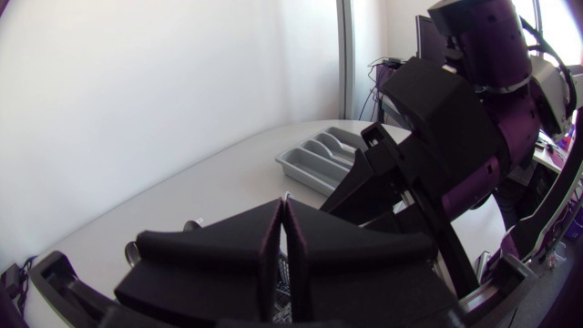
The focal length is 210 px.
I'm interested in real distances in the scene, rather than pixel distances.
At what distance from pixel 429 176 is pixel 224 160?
688mm

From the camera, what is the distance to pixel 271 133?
0.87 meters

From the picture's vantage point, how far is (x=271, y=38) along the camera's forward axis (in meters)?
0.79

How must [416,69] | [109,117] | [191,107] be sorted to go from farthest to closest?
[191,107] > [109,117] > [416,69]

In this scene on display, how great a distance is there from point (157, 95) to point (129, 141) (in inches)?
6.83

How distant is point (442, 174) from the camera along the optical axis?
0.08m

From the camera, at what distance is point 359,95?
1.44 m

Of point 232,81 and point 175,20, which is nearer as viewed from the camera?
point 175,20

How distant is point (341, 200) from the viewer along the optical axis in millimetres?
132

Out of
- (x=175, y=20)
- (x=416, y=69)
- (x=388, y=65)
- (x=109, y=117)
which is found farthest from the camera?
(x=388, y=65)

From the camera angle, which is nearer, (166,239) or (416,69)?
(166,239)

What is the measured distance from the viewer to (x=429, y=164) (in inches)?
3.56

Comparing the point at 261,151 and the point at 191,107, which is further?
the point at 261,151

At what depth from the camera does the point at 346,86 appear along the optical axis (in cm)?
87.7

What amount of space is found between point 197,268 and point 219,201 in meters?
0.53

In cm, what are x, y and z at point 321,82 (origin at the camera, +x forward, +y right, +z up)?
(111.0, 21.5, 37.3)

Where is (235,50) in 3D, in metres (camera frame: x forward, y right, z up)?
(0.699, -0.178, 0.368)

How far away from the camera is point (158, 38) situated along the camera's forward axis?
491 millimetres

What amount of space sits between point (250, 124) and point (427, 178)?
0.81 m

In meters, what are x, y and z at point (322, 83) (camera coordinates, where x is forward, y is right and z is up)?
(1.118, 0.222, 0.370)

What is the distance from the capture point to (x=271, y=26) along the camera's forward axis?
0.77 metres

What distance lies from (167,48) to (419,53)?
3.813 ft

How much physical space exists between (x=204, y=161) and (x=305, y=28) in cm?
78.3
